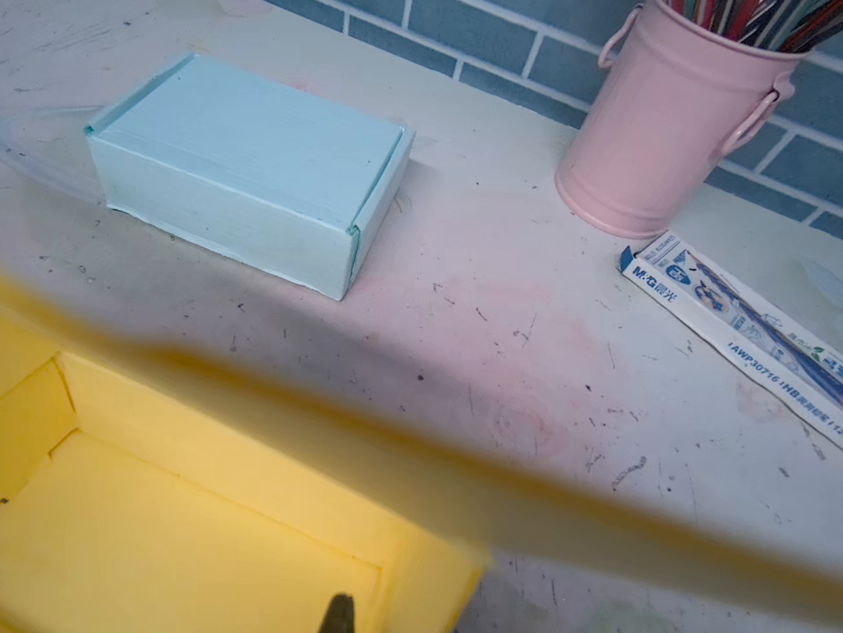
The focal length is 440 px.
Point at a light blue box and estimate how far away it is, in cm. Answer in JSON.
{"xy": [243, 163], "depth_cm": 23.4}
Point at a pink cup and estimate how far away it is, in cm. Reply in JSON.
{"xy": [693, 91], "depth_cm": 24.7}
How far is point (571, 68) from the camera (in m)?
0.395
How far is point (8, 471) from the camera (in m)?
0.158
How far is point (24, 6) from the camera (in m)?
0.366
